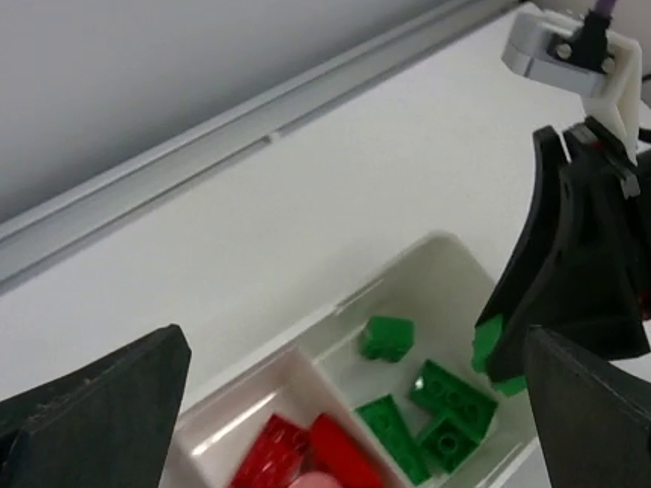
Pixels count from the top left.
What's the depth to the spot at column 145, row 360?
=> about 129 millimeters
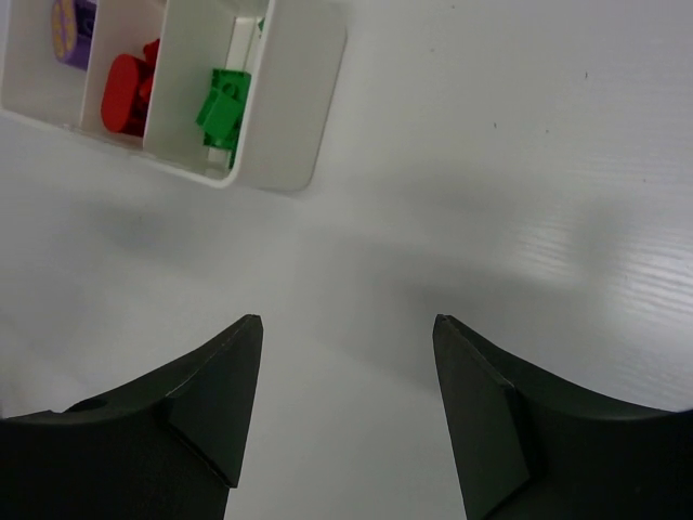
What's the depth to the spot at column 300, row 96?
=> about 278 millimeters
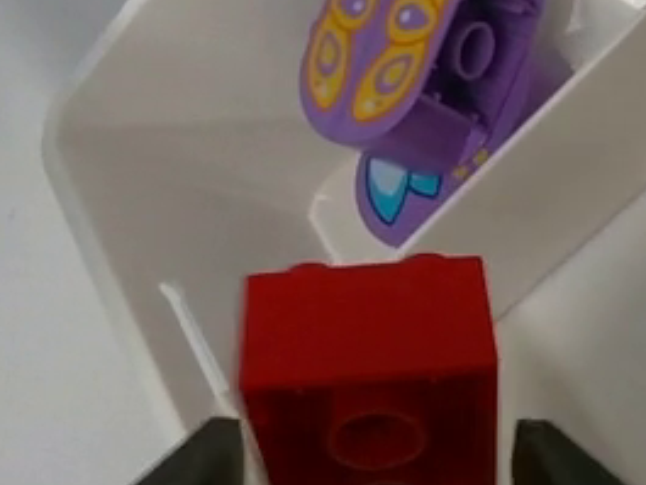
What's the depth to the spot at column 81, row 196?
=> about 243 millimeters
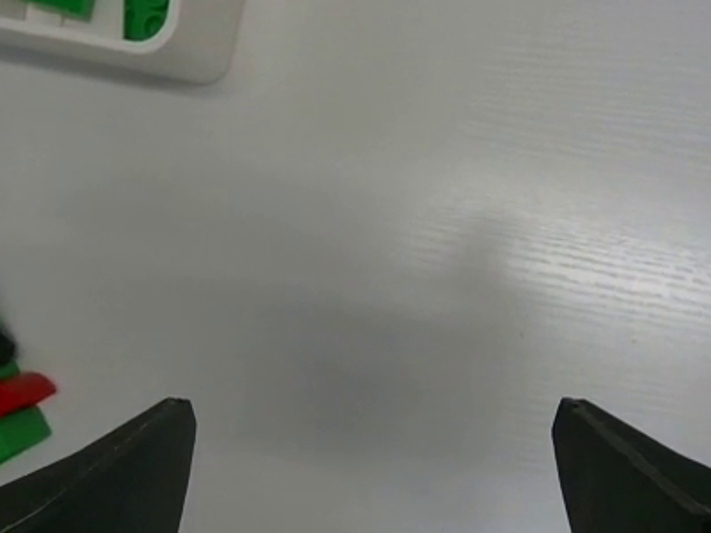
What's the depth to the spot at column 437, row 26?
=> about 346 millimeters
